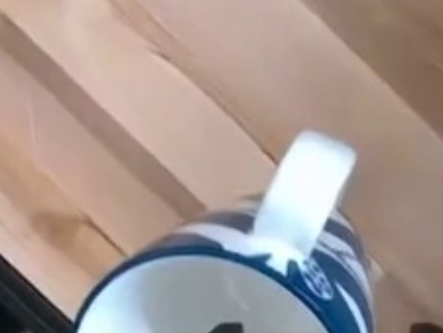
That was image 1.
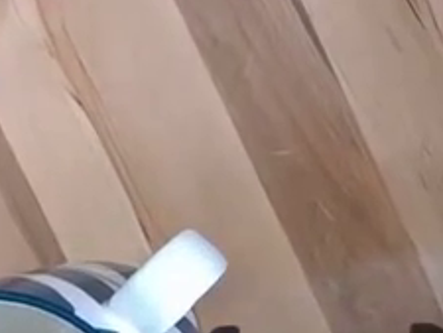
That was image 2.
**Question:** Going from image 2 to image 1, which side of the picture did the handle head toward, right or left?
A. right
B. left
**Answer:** A.

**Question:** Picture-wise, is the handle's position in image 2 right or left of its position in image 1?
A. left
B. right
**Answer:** A.

